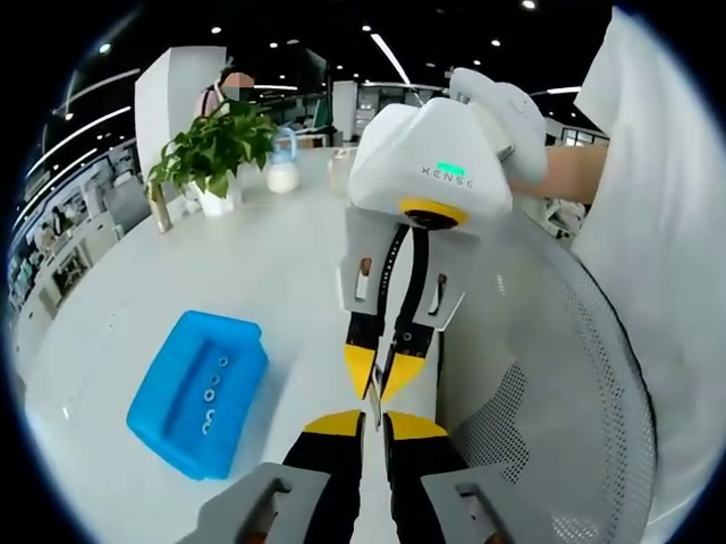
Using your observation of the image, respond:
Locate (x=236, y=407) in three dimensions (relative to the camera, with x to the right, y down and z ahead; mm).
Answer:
(-133, 107, 180)

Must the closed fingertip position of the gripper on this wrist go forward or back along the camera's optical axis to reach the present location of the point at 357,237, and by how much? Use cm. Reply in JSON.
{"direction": "forward", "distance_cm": 2.1}

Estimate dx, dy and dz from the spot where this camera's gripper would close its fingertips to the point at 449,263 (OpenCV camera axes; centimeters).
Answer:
(4.0, -7.7, 2.4)

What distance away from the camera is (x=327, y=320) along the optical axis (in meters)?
0.30

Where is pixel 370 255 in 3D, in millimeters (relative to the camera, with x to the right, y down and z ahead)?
(-4, -23, 139)

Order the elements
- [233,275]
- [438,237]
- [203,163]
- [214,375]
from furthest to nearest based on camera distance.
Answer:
[203,163], [233,275], [214,375], [438,237]

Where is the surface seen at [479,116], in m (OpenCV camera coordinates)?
(0.040, -0.069, 0.068)

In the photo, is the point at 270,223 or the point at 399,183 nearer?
the point at 399,183

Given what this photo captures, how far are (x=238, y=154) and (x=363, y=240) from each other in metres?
0.57

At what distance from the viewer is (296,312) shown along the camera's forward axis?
31.0 cm

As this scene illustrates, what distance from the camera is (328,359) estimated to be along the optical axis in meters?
0.26

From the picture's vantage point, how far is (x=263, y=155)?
534 mm

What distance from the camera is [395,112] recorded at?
0.09 meters

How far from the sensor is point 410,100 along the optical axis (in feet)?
13.04

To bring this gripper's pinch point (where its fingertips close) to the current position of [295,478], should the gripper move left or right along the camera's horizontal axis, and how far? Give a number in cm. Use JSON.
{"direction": "left", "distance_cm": 2.7}

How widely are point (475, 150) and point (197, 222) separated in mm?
744

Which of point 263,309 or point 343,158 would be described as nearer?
point 263,309

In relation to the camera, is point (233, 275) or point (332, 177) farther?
point (332, 177)

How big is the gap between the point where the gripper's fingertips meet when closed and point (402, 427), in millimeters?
30

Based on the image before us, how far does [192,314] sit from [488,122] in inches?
12.80

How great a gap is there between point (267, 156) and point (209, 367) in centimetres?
62.1

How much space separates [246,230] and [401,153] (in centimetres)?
52.4

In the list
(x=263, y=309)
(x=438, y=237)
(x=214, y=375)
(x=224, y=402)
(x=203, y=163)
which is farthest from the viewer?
(x=203, y=163)

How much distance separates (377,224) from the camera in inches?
5.24

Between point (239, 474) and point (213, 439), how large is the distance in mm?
54

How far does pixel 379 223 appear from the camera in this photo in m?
0.13

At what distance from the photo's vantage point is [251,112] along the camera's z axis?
0.43 m
